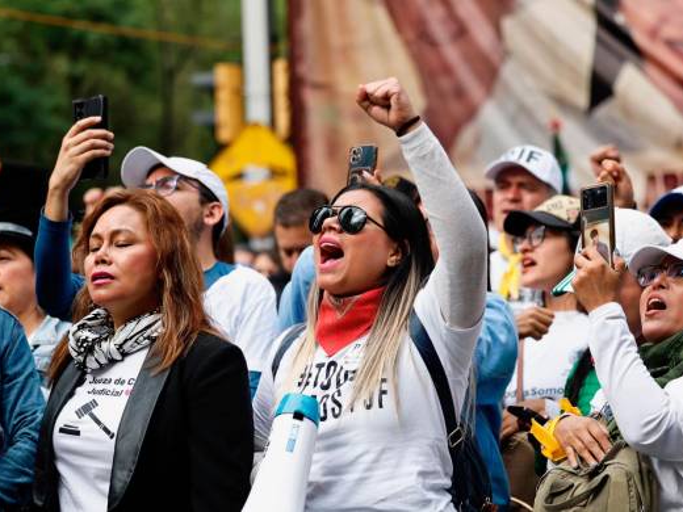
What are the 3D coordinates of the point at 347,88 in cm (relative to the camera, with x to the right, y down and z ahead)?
(5, -138, 1262)

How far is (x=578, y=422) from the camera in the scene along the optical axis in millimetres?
4804

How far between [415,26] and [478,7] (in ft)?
2.23

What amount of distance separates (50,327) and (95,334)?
5.87 feet

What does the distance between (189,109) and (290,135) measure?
29292 mm

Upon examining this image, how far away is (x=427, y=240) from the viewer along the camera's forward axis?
16.0ft

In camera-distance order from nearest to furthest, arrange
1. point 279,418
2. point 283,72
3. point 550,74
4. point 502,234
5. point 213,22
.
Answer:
point 279,418, point 502,234, point 550,74, point 283,72, point 213,22

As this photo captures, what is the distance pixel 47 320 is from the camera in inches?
262

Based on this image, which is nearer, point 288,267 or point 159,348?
point 159,348

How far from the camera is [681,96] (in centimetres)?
1039

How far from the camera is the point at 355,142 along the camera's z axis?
12437 millimetres

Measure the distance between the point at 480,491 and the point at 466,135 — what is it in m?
7.03

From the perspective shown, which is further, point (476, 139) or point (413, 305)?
point (476, 139)

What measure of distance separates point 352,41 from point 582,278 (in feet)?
27.1

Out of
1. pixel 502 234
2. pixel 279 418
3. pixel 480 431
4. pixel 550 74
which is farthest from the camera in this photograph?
pixel 550 74

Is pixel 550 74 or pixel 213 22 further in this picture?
pixel 213 22

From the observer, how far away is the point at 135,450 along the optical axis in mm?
4442

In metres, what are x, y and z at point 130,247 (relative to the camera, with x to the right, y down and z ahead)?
(-0.67, -0.03, 4.88)

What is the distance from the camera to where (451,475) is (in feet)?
15.0

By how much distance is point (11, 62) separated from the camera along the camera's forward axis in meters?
34.9

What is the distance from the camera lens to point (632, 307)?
5433 mm

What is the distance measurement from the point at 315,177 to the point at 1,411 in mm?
7856

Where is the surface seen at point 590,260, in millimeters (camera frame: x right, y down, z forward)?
(743, 14, 4577)
